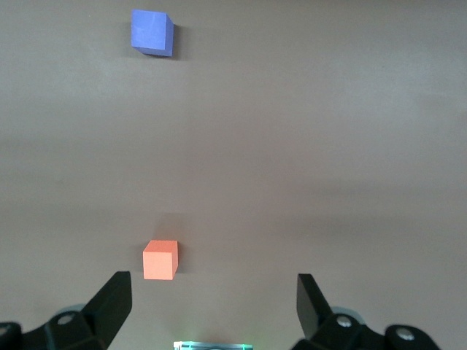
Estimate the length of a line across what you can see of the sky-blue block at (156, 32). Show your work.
Real size ≈ 7.3 cm
Edges: (131, 31), (173, 34)
Apparent size = √((173 − 131)² + (34 − 31)²) = 42 px
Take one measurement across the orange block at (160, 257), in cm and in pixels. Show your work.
Real size ≈ 8.0 cm
Edges: (160, 240), (160, 278)
Apparent size = 278 − 240 = 38 px
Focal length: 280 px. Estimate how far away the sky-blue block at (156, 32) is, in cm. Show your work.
Distance from the camera = focal length × real size ÷ apparent size = 280 × 7.3 ÷ 42 = 48.7 cm
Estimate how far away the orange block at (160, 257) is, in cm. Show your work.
Distance from the camera = focal length × real size ÷ apparent size = 280 × 8.0 ÷ 38 = 58.9 cm
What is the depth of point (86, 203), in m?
0.61
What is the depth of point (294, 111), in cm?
57.6
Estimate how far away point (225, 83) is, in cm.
56.3
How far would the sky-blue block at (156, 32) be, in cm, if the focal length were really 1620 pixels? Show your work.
Distance from the camera = focal length × real size ÷ apparent size = 1620 × 7.3 ÷ 42 = 281.6 cm
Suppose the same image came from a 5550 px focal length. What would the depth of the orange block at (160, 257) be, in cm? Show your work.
Distance from the camera = focal length × real size ÷ apparent size = 5550 × 8.0 ÷ 38 = 1168.4 cm
